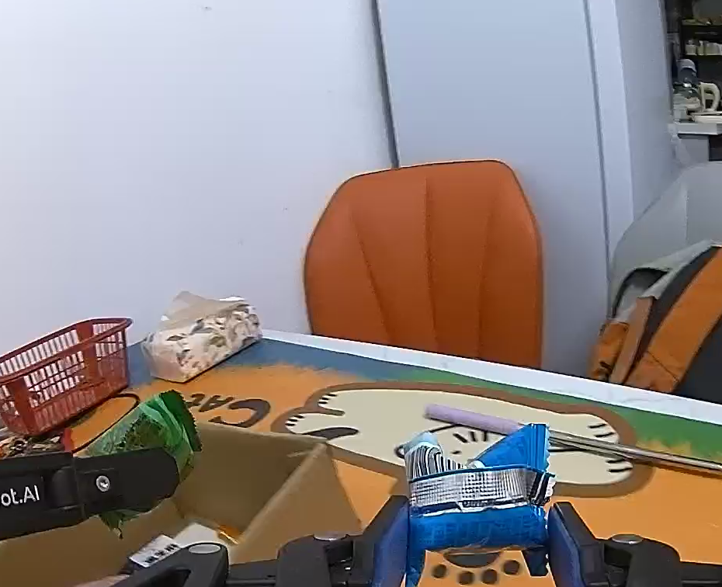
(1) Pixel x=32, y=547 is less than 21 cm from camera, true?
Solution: No
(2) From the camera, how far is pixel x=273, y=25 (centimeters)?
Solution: Around 106 cm
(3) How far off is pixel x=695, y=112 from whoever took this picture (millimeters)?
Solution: Around 1742 mm
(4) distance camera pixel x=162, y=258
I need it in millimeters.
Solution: Around 963 mm
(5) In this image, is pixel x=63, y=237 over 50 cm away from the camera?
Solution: Yes
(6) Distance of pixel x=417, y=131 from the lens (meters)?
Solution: Around 1.24 m
